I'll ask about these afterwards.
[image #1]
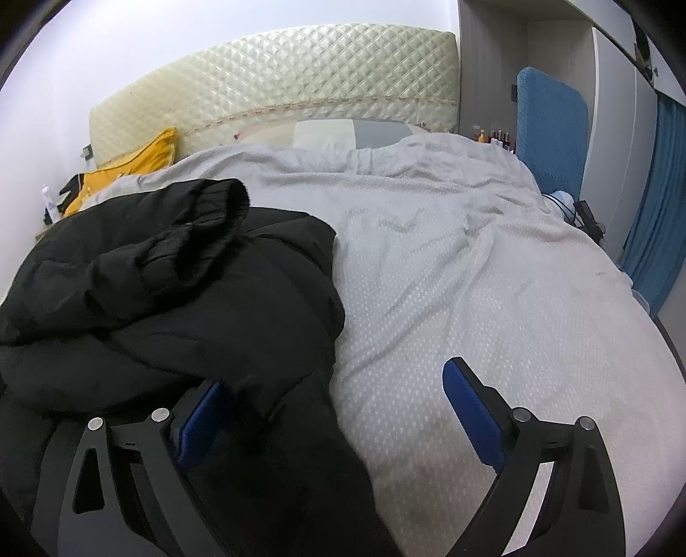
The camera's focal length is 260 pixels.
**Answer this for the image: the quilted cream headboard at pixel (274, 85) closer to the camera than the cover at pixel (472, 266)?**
no

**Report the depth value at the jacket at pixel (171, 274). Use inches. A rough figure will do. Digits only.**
5

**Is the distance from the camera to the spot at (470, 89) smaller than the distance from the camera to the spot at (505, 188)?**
no

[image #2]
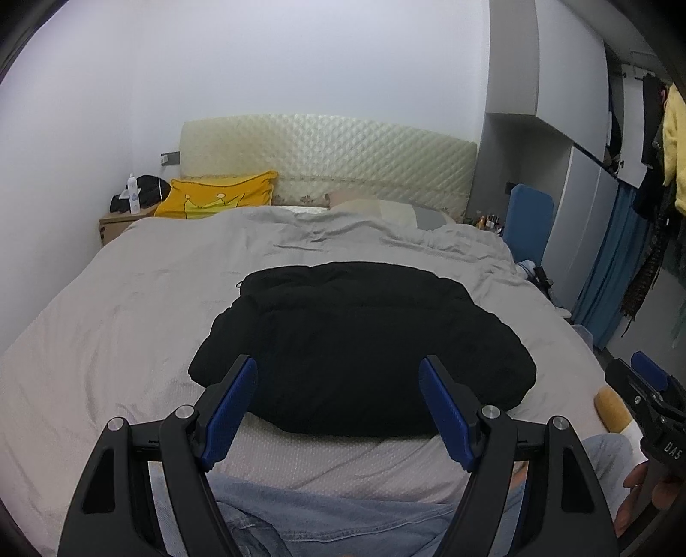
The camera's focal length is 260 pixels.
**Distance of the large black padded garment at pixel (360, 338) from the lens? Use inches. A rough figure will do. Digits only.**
14

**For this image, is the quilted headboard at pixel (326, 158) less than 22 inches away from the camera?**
no

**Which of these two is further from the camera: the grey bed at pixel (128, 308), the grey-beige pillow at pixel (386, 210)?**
grey-beige pillow

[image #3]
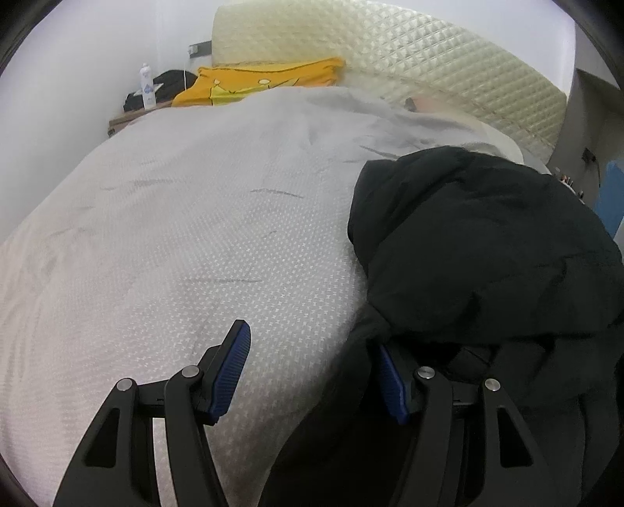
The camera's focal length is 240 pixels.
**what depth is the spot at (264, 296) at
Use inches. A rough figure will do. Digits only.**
7

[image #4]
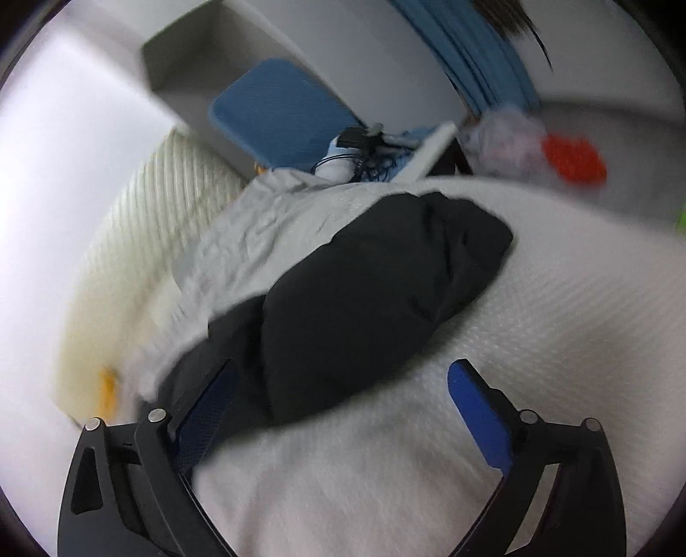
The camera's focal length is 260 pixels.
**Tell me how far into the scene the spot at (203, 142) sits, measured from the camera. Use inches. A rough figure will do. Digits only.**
37

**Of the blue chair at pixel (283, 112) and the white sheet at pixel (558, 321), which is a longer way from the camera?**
blue chair

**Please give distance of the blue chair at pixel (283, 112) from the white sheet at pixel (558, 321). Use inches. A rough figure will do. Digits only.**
34

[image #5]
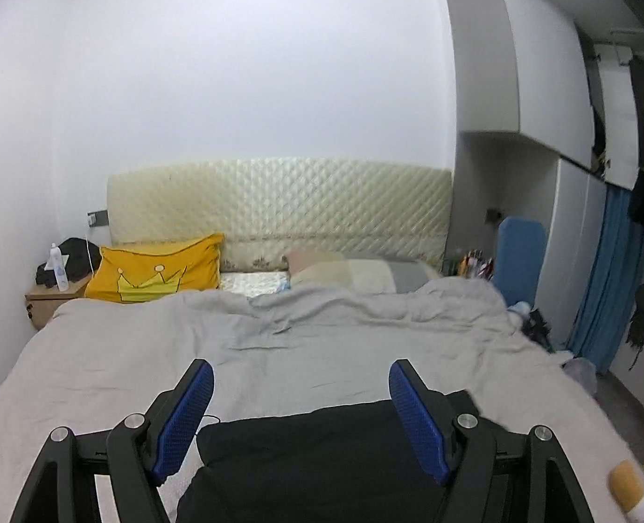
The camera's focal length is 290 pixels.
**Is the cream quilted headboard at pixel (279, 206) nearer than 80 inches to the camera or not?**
yes

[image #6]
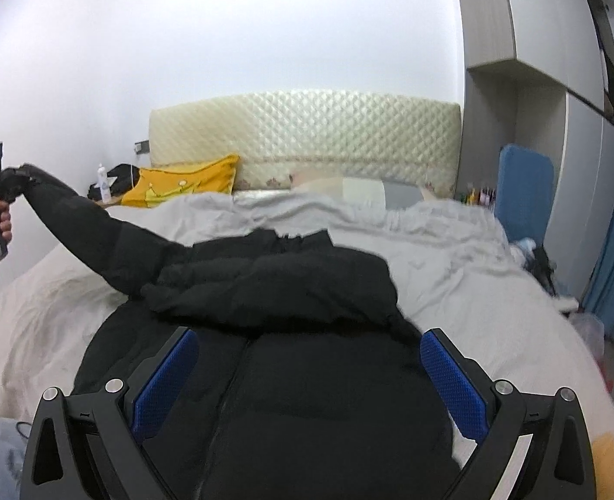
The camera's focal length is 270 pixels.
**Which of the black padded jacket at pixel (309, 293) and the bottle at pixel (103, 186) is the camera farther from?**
bottle

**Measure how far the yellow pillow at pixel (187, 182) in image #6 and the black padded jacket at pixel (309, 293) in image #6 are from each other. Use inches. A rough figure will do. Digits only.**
42

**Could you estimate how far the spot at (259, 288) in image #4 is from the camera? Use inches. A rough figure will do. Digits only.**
15

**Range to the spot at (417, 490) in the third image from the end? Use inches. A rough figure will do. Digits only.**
4

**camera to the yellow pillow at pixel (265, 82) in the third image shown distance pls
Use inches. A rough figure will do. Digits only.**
26

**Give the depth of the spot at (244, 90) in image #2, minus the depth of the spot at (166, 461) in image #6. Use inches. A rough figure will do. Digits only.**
37

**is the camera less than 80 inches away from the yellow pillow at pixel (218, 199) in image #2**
yes

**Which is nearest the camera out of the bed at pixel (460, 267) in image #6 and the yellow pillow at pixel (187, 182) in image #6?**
bed

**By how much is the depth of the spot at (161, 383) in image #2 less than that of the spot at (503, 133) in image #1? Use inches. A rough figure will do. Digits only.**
21

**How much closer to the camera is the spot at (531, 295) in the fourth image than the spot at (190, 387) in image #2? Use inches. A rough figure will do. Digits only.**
9

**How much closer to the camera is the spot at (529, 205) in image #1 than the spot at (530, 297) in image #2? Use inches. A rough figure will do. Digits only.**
15

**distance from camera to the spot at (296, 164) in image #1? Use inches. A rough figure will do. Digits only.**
19

